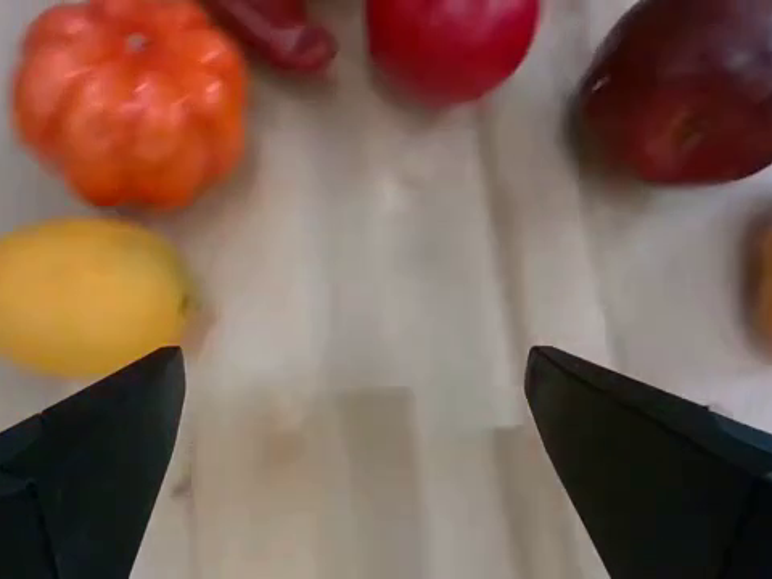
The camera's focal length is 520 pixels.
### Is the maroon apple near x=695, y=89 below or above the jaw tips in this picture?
above

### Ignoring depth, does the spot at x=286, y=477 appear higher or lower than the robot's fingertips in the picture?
lower

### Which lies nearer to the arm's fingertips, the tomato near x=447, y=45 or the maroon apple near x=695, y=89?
the tomato

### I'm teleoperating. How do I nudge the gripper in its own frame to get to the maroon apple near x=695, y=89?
right 116 mm / up 57 mm / forward 91 mm

